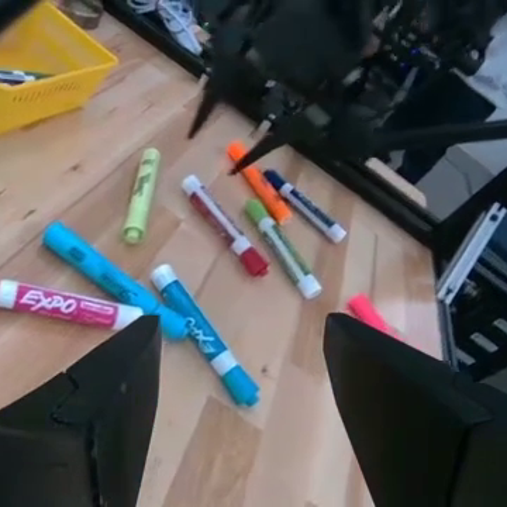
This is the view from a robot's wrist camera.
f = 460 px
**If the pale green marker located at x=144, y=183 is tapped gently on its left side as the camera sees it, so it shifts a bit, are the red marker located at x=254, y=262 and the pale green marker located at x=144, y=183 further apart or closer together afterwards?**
closer together

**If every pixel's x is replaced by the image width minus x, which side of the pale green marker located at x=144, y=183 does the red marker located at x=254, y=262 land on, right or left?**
left

